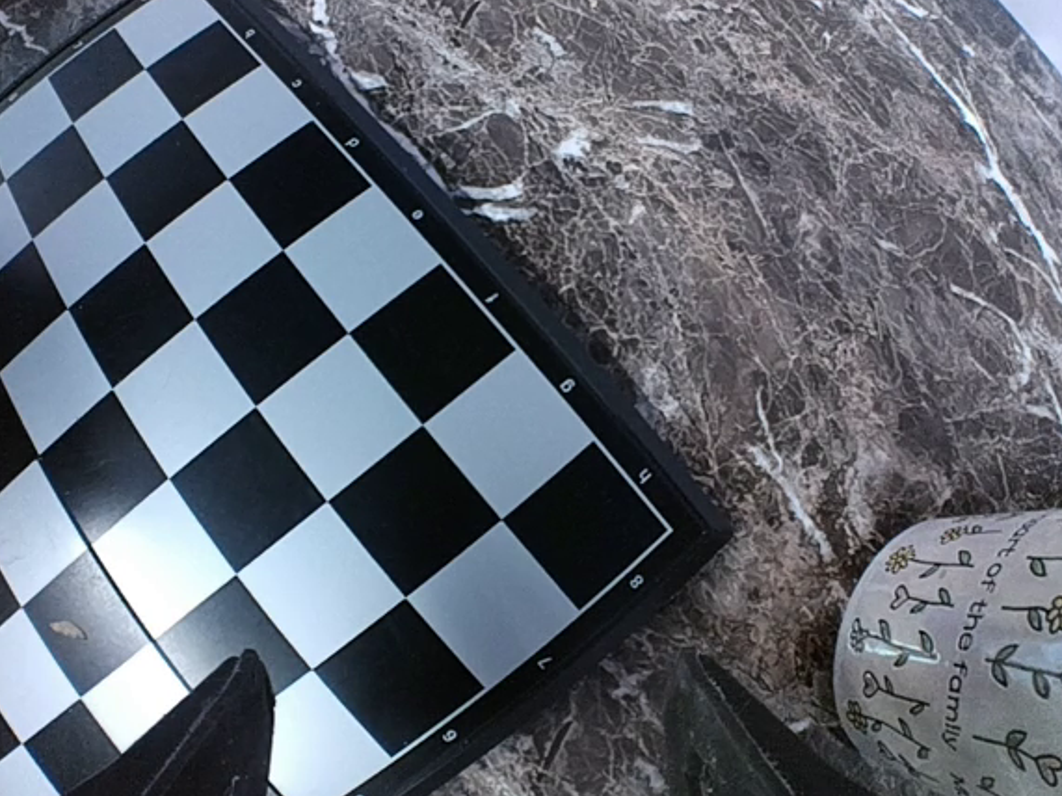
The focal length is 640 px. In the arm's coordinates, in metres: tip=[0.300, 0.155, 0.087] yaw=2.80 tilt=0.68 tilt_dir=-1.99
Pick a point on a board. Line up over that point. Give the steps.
Board: at (229, 397)
Going straight down, the gripper lands at: (454, 632)
Gap right in the picture ≈ -0.061 m
Gap up in the picture ≈ 0.060 m
Picture right, in the arm's axes = (cos(yaw), sin(yaw)) = (cos(2.80), sin(2.80)) = (-0.942, 0.335)
Picture up, in the arm's axes = (-sin(yaw), cos(yaw)) = (-0.335, -0.942)
Move = gap right × picture right + gap up × picture up = -0.061 × (-0.942, 0.335) + 0.060 × (-0.335, -0.942) = (0.037, -0.077) m
New position = tip + move = (0.300, 0.155) + (0.037, -0.077) = (0.337, 0.078) m
Distance to move = √(0.037² + (-0.077)²) = 0.085 m
Lined up before moving (within 0.02 m)? 0.085 ≥ 0.02, so no
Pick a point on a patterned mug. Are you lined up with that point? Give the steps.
Patterned mug: at (956, 653)
Going straight down, the gripper lands at: (454, 632)
Gap right in the picture ≈ 0.118 m
Gap up in the picture ≈ -0.011 m
Picture right, in the arm's axes = (cos(yaw), sin(yaw)) = (cos(2.80), sin(2.80)) = (-0.942, 0.335)
Picture up, in the arm's axes = (-sin(yaw), cos(yaw)) = (-0.335, -0.942)
Move = gap right × picture right + gap up × picture up = 0.118 × (-0.942, 0.335) + (-0.011) × (-0.335, -0.942) = (-0.107, 0.050) m
New position = tip + move = (0.300, 0.155) + (-0.107, 0.050) = (0.193, 0.205) m
Distance to move = √((-0.107)² + 0.050²) = 0.118 m
Lined up (within 0.02 m)? 0.118 ≥ 0.02, so no
